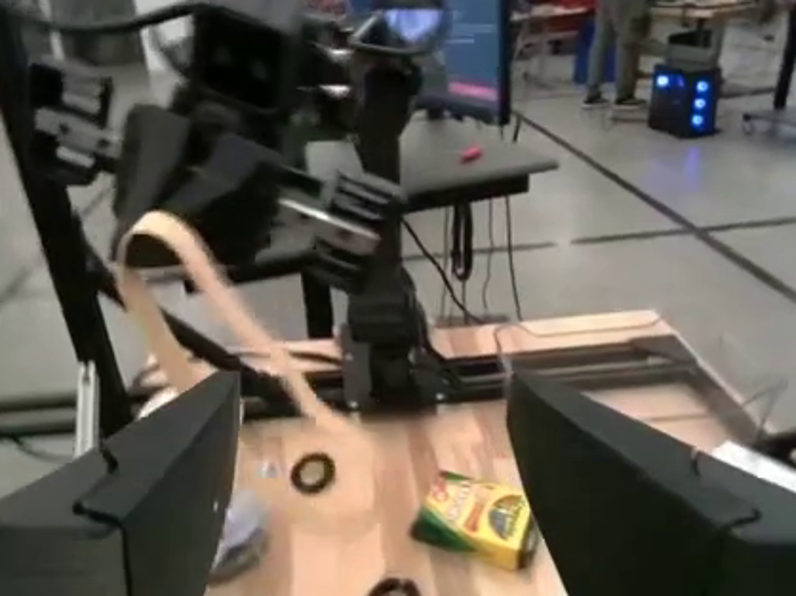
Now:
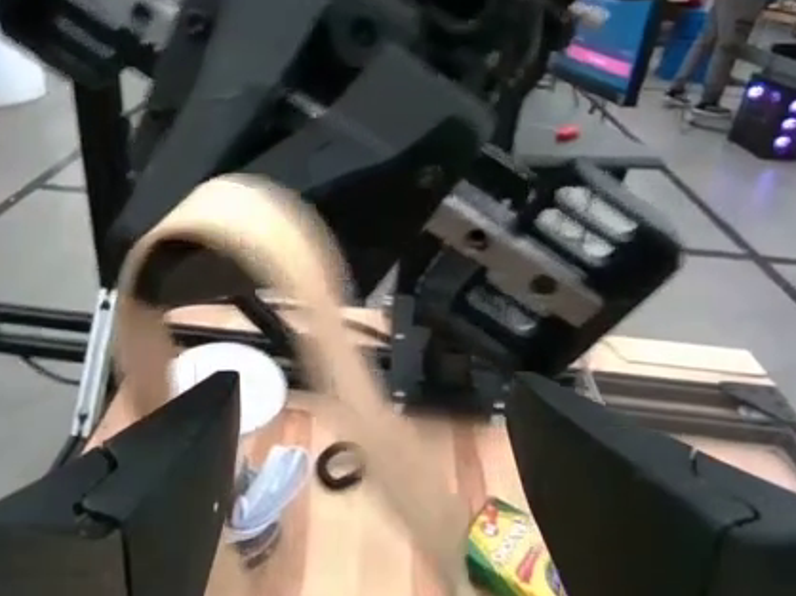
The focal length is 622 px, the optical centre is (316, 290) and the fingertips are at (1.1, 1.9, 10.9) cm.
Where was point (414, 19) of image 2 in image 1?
[236, 118]
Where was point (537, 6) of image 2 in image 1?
[308, 94]
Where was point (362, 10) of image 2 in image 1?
[211, 119]
